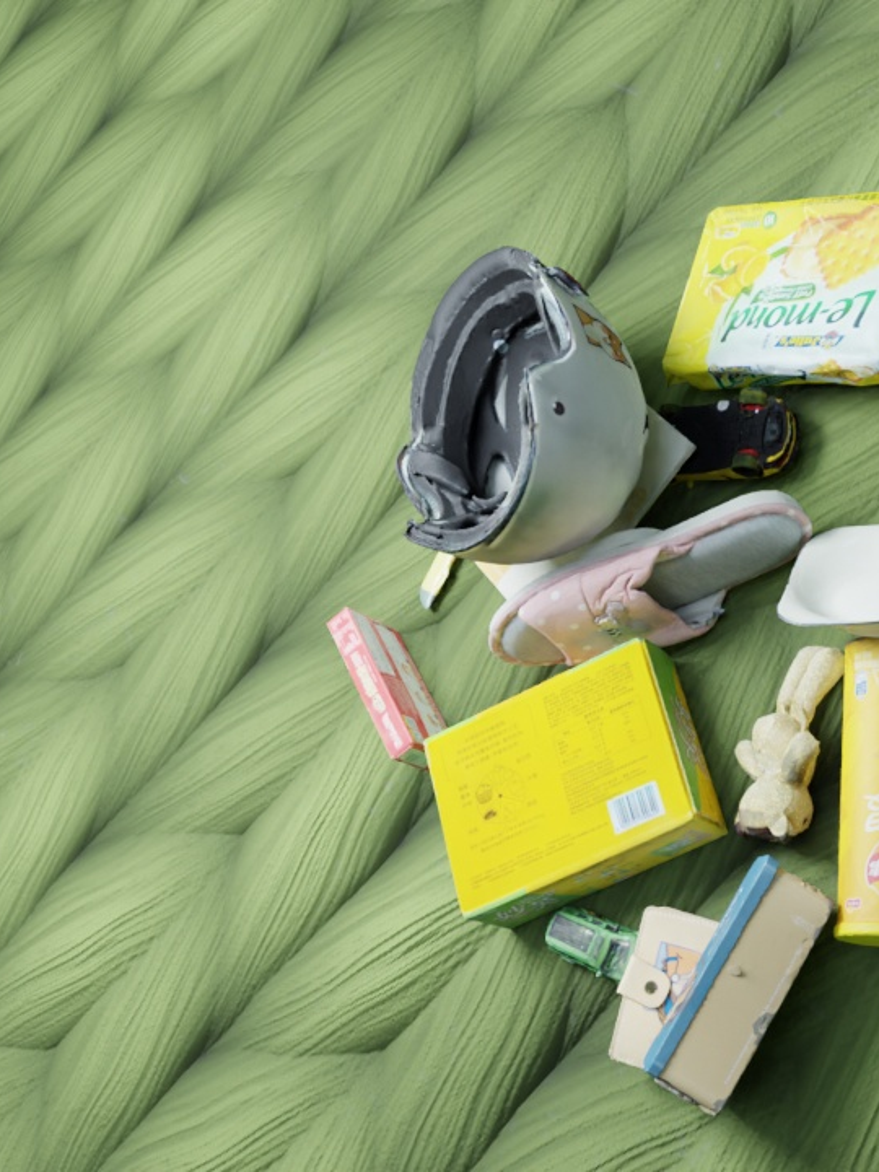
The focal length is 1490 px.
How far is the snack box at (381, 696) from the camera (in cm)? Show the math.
Opposite edges: (349, 607), (427, 767)
True span ≈ 15.1 cm
Apparent span = √((427 - 349)² + (767 - 607)²) = 178 px
Distance = focal length × true span / apparent span = 1490 × 15.1 / 178 = 126.4 cm
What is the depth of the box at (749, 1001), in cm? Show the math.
Opposite edges: (798, 877), (675, 1093)
True span ≈ 17.3 cm
Apparent span = √((798 - 675)² + (1093 - 877)²) = 249 px
Distance = focal length × true span / apparent span = 1490 × 17.3 / 249 = 103.5 cm
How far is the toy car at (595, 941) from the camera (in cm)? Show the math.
Opposite edges: (546, 925), (629, 959)
True span ≈ 6.8 cm
Apparent span = √((629 - 546)² + (959 - 925)²) = 90 px
Distance = focal length × true span / apparent span = 1490 × 6.8 / 90 = 112.6 cm
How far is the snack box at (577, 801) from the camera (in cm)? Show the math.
Opposite edges: (443, 839), (697, 731)
True span ≈ 21.6 cm
Apparent span = √((697 - 443)² + (839 - 731)²) = 276 px
Distance = focal length × true span / apparent span = 1490 × 21.6 / 276 = 116.6 cm
